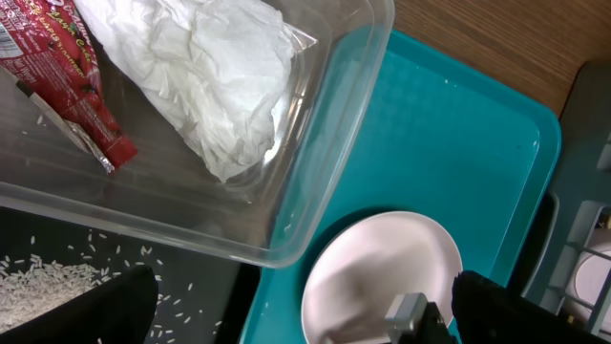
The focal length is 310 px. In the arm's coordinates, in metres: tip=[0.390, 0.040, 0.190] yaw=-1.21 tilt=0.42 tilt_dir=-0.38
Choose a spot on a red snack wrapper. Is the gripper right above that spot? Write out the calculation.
Red snack wrapper: pixel (48, 55)
Where the gripper would land: (244, 179)
Error right in the image ≈ -0.122 m
Error up in the image ≈ 0.090 m
Image right, in the arm's axes = (cos(yaw), sin(yaw)) = (cos(-1.21), sin(-1.21)) = (0.353, -0.936)
Image up, in the arm's axes = (-sin(yaw), cos(yaw)) = (0.936, 0.353)
Move = error right · image right + error up · image up = -0.122 · (0.353, -0.936) + 0.090 · (0.936, 0.353) = (0.041, 0.146) m
Goal = tip + move = (0.390, 0.040) + (0.041, 0.146) = (0.431, 0.186) m
Length of the move = √(0.041² + 0.146²) = 0.152 m
Lined up (within 0.02 m)? 0.152 ≥ 0.02, so no
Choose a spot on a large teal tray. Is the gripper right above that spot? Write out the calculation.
Large teal tray: pixel (456, 148)
Where the gripper would land: (244, 179)
Error right in the image ≈ 0.230 m
Error up in the image ≈ 0.023 m
Image right, in the arm's axes = (cos(yaw), sin(yaw)) = (cos(-1.21), sin(-1.21)) = (0.353, -0.936)
Image up, in the arm's axes = (-sin(yaw), cos(yaw)) = (0.936, 0.353)
Move = error right · image right + error up · image up = 0.230 · (0.353, -0.936) + 0.023 · (0.936, 0.353) = (0.103, -0.207) m
Goal = tip + move = (0.390, 0.040) + (0.103, -0.207) = (0.493, -0.167) m
Length of the move = √(0.103² + (-0.207)²) = 0.231 m
Lined up (within 0.02 m)? 0.231 ≥ 0.02, so no
